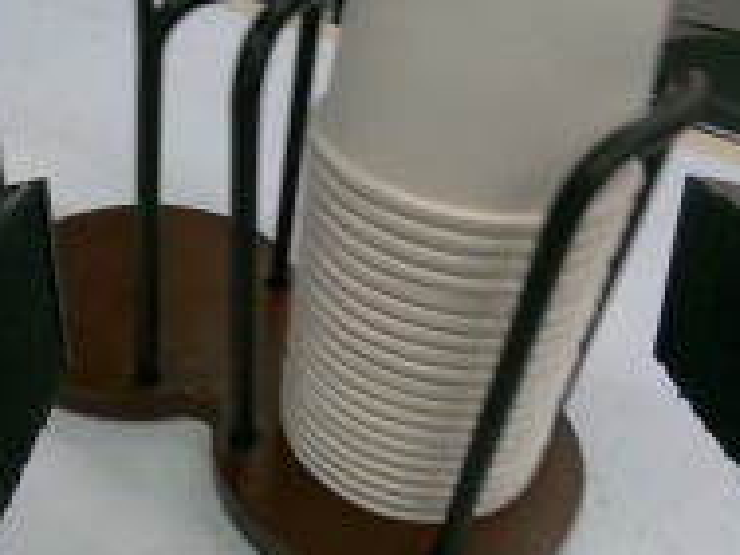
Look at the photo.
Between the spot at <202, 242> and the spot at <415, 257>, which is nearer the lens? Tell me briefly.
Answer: The spot at <415, 257> is nearer the lens.
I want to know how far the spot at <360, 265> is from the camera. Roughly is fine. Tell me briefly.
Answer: Maybe 189 millimetres.
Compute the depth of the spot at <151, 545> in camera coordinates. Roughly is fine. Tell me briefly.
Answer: Maybe 219 millimetres.
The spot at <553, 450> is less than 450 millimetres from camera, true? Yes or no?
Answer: yes
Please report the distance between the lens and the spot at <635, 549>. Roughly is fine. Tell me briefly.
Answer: Maybe 243 millimetres.
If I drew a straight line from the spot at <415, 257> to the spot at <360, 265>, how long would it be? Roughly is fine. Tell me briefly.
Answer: It's about 14 millimetres.
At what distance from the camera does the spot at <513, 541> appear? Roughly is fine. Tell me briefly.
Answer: I'd say 224 millimetres.
